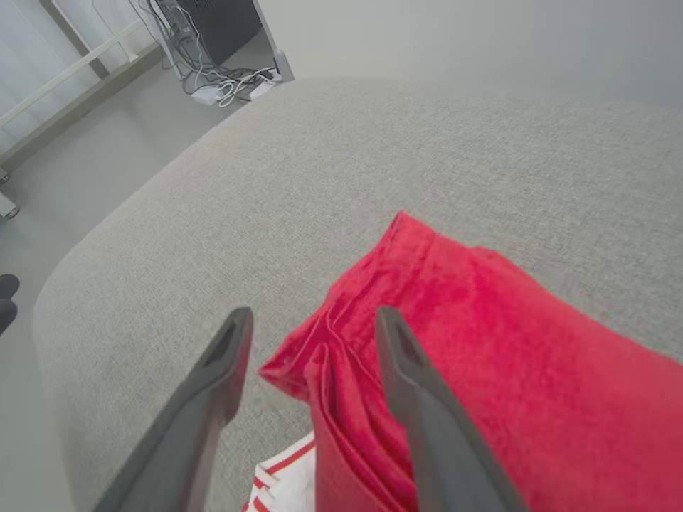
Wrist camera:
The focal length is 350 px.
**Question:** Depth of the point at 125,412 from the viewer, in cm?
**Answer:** around 21.8 centimetres

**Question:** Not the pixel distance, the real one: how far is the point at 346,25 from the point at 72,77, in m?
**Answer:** around 2.127 metres

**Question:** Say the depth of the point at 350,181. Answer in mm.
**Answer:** around 296 millimetres

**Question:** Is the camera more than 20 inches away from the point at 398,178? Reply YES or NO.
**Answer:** NO

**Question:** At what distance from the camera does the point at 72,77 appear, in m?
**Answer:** around 2.019 metres

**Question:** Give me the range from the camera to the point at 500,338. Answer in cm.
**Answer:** around 17.3 centimetres

